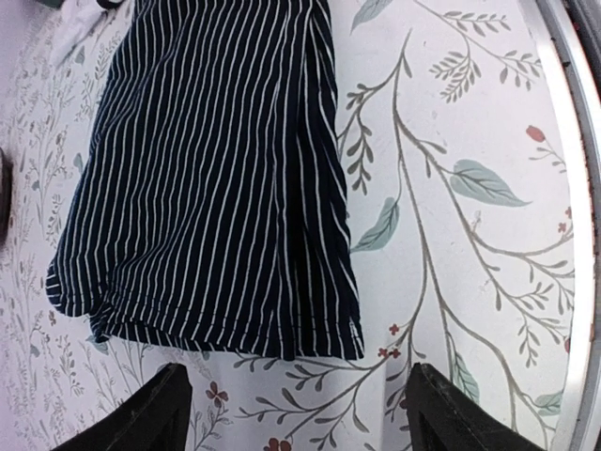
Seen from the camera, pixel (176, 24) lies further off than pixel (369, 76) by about 40 mm.
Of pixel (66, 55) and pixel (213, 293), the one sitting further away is pixel (66, 55).
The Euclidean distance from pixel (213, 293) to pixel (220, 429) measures 84 mm.
